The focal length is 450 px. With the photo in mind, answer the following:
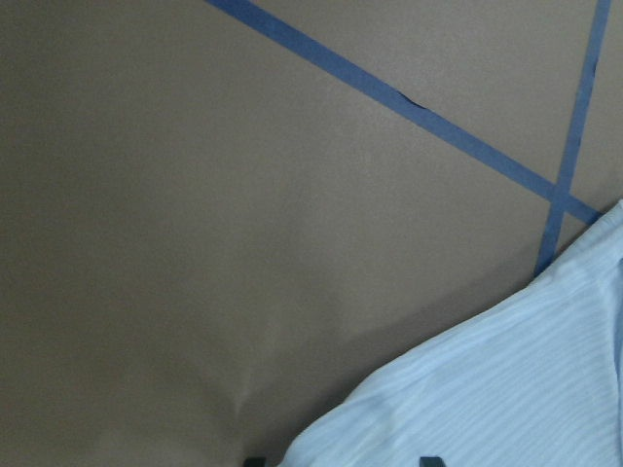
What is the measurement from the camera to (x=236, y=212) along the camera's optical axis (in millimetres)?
171

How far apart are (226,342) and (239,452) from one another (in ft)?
0.128

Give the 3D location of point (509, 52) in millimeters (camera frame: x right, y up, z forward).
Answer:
(99, 93, 227)

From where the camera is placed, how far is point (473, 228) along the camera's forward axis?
0.686 feet

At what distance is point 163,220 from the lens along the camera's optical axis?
162mm

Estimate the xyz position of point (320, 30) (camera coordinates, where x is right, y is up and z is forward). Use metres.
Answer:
(0.004, 0.087, 0.191)

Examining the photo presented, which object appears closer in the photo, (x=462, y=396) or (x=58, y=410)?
(x=58, y=410)

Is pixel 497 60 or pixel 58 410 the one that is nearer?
pixel 58 410

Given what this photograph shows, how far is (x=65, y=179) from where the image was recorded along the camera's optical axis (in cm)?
15.2

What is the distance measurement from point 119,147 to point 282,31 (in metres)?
0.080

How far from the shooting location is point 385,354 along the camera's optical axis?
0.614 feet

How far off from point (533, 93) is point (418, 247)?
10.7 cm

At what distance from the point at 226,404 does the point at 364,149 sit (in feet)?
0.377

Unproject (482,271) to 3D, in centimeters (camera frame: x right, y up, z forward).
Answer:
(7.8, -1.6, 20.8)

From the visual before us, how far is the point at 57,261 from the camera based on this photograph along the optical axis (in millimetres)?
149

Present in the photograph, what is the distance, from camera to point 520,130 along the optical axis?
22.5cm

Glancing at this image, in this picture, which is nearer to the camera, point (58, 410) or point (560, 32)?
point (58, 410)

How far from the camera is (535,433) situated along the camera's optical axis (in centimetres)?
20.5

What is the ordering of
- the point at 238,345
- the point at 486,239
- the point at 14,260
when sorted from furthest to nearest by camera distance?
the point at 486,239
the point at 238,345
the point at 14,260

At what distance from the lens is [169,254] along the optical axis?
0.162m

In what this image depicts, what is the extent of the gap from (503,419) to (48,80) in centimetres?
22.4

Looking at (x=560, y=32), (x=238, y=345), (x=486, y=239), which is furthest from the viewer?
(x=560, y=32)

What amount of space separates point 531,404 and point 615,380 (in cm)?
5.5
